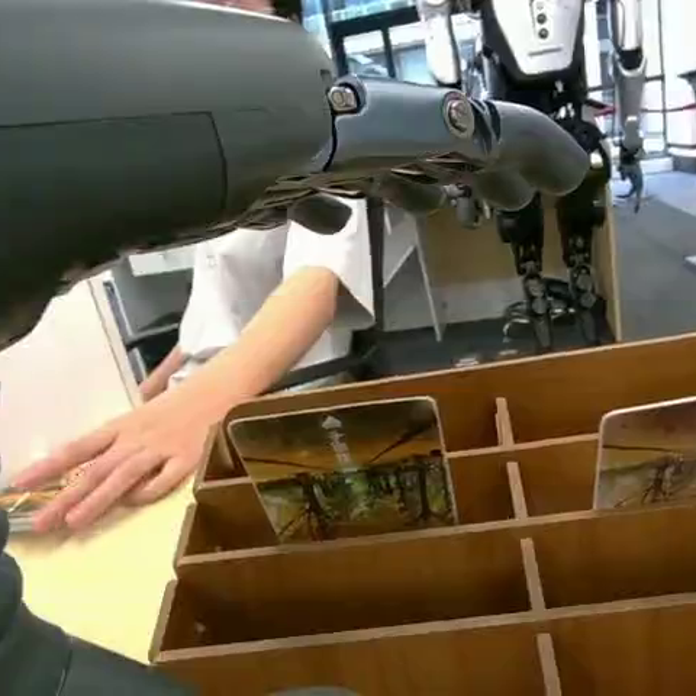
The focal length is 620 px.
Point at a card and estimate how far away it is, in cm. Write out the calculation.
Location: (344, 463)
Opposite edges: (254, 482), (444, 459)
Apparent size = sqrt((444 - 254)^2 + (482 - 459)^2) = 191 px
Actual size ≈ 5.3 cm
Distance from the camera = focal length * actual size / apparent size = 620 * 5.3 / 191 = 17.2 cm
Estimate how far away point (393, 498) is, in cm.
17.7
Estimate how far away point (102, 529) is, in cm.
41.2
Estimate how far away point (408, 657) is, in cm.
15.3
